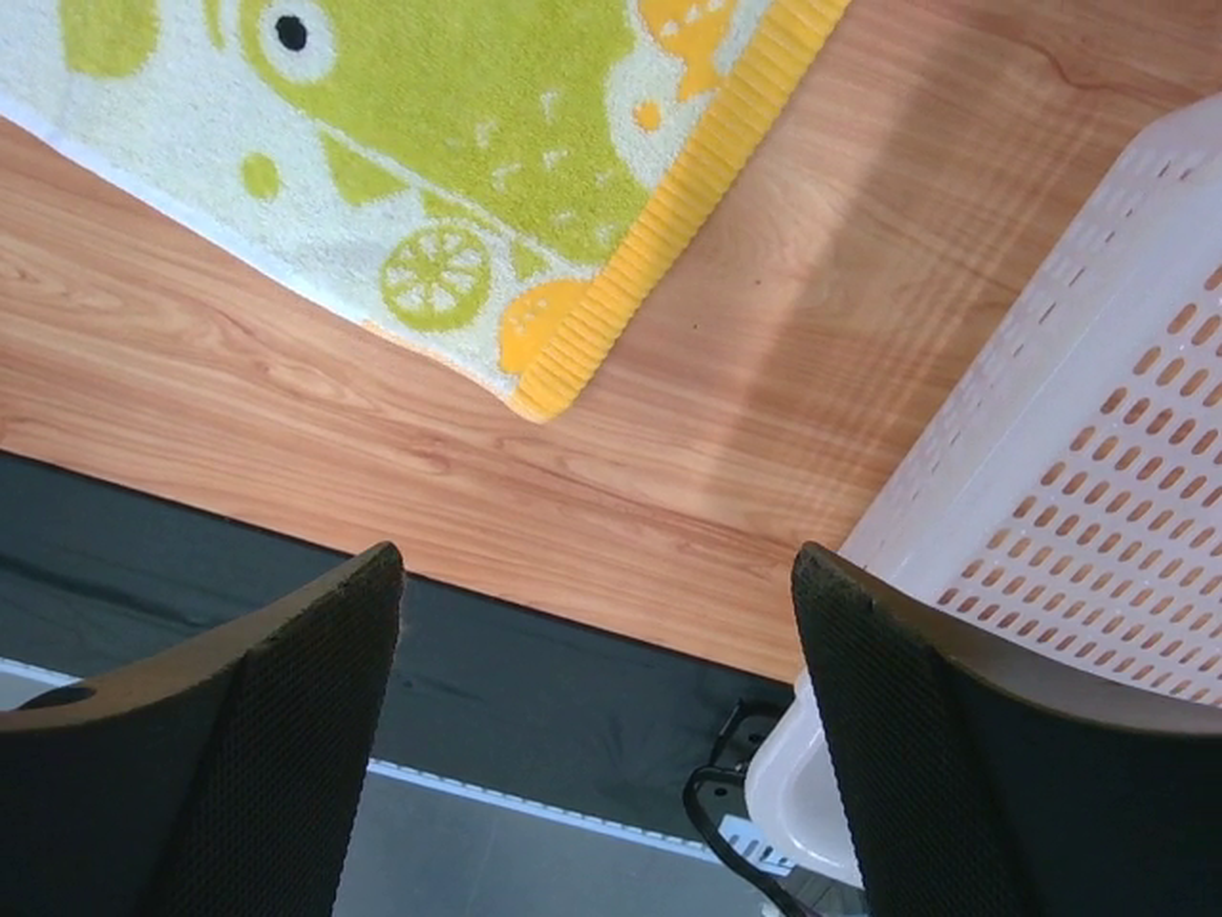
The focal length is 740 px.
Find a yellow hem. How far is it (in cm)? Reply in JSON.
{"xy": [795, 27], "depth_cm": 20.7}
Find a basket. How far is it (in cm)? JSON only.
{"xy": [1051, 514], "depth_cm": 27.4}
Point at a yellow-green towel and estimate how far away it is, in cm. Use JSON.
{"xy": [478, 176], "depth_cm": 23.4}
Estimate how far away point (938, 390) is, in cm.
25.9
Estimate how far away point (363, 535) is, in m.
0.307
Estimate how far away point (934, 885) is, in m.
0.086
